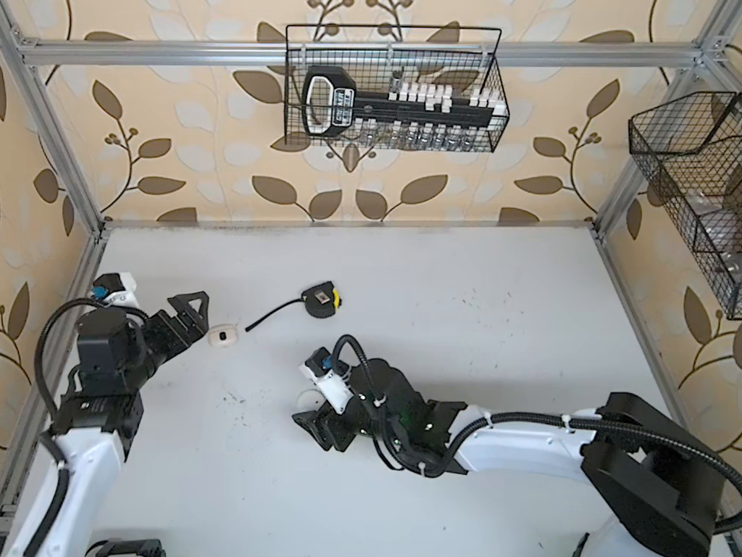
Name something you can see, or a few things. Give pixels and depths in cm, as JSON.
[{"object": "black yellow tape measure", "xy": [322, 301], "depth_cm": 105.0}]
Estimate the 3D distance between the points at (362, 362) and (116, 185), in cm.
81.1
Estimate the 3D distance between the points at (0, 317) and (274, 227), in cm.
57.6
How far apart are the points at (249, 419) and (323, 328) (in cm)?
23.1
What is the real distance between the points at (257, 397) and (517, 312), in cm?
54.2
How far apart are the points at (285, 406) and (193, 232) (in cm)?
49.4
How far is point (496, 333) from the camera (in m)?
1.042
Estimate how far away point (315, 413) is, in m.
0.764
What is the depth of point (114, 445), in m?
0.554
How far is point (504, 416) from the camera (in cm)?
58.2
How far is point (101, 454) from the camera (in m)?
0.539
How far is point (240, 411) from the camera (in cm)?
94.0
